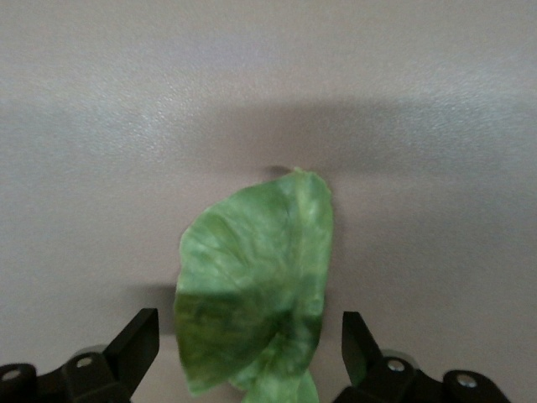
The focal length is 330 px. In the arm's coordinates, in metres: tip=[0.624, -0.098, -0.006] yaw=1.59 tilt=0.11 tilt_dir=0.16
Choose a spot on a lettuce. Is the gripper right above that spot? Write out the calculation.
Lettuce: pixel (251, 285)
Going straight down, the gripper lands at: (250, 328)
Error right in the picture ≈ 0.003 m
Error up in the picture ≈ 0.033 m
Picture right, in the arm's axes = (cos(yaw), sin(yaw)) = (cos(1.59), sin(1.59)) = (-0.019, 1.000)
Picture up, in the arm's axes = (-sin(yaw), cos(yaw)) = (-1.000, -0.019)
Move = error right * picture right + error up * picture up = 0.003 * (-0.019, 1.000) + 0.033 * (-1.000, -0.019) = (-0.033, 0.002) m
New position = tip + move = (0.624, -0.098) + (-0.033, 0.002) = (0.591, -0.096) m
Distance to move = sqrt((-0.033)^2 + 0.002^2) = 0.033 m
Lined up (within 0.02 m)? 0.033 >= 0.02, so no
